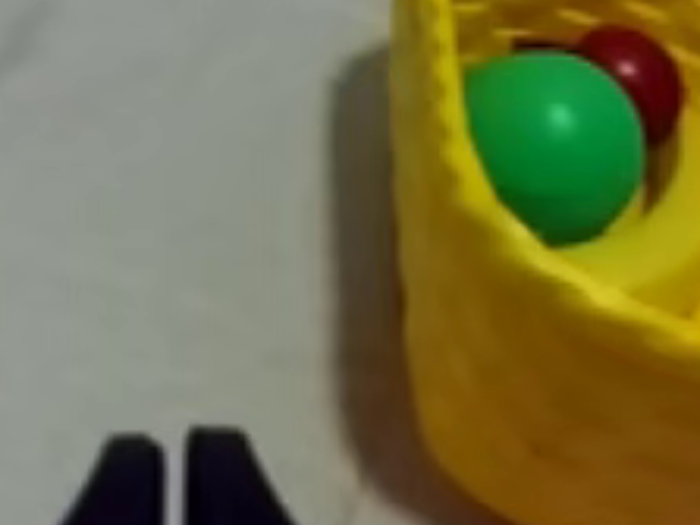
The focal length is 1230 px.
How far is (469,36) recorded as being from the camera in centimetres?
42.3

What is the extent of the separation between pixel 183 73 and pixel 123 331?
11.9cm

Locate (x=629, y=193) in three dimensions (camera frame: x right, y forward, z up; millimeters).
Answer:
(87, 372, 21)

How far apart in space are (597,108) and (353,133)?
0.091 m

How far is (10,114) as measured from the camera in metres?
0.388

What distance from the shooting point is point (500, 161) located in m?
0.365

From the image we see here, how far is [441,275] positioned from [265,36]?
7.46 inches

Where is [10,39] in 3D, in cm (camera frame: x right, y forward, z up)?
(-11.9, 41.3, 7.8)

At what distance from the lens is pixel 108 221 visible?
14.44 inches

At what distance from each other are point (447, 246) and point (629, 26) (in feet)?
0.636

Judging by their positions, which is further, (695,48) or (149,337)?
(695,48)

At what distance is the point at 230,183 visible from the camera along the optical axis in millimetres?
391

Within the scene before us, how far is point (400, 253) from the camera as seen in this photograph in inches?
13.85

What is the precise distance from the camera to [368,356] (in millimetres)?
358

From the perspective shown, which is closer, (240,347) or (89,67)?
(240,347)

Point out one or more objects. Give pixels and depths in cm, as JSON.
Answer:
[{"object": "green round fruit", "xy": [554, 143], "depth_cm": 36.3}, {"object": "small red fruit", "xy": [632, 70], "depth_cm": 41.3}]

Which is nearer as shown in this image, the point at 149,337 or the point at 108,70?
the point at 149,337

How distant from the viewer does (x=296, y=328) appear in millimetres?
358
